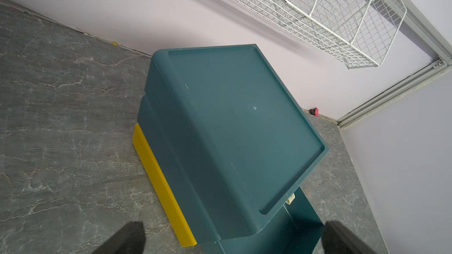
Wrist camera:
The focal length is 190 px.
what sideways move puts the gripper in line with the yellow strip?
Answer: 10.5 centimeters left to line up with the yellow strip.
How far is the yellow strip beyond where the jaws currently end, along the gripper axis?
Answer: Looks like 16.3 centimeters.
